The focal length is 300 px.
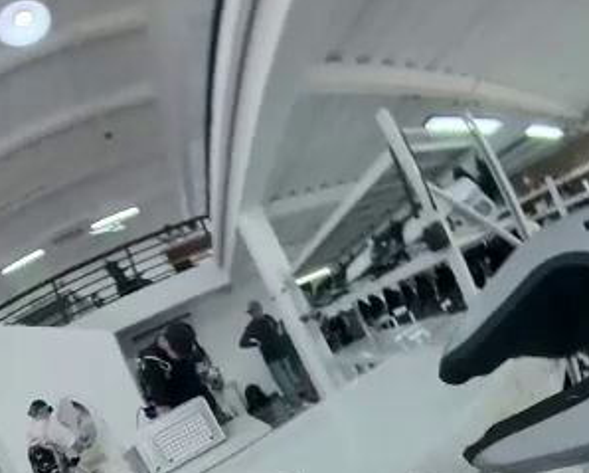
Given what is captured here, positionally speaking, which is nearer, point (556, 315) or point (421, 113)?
point (556, 315)

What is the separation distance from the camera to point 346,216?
1.68 meters

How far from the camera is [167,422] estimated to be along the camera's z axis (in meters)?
1.31

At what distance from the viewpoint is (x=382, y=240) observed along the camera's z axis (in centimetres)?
150.3

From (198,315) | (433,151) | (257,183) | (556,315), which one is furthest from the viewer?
(198,315)

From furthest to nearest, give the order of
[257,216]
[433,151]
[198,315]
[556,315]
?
[198,315], [257,216], [433,151], [556,315]

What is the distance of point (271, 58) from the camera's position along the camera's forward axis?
5.035 feet

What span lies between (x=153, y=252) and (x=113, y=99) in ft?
8.63

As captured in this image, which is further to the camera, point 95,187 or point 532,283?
point 95,187

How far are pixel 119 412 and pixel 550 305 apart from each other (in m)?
3.78

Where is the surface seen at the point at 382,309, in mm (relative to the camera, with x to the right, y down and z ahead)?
(783, 639, 2552)

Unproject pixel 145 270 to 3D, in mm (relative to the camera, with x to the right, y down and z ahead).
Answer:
(-2503, 460, 4962)

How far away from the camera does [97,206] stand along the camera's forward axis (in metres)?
6.21

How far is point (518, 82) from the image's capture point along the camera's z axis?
2823 millimetres

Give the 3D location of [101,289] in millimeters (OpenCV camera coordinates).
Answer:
(-3170, 696, 4642)

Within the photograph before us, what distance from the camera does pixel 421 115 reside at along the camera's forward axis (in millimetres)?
2980

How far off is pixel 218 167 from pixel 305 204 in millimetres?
1329

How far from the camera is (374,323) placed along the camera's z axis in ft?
9.03

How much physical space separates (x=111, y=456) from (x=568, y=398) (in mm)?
3708

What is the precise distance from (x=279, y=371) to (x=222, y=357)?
1598mm

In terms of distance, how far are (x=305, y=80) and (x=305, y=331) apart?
2049mm

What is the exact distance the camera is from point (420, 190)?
104.2cm

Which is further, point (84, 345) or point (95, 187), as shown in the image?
point (95, 187)
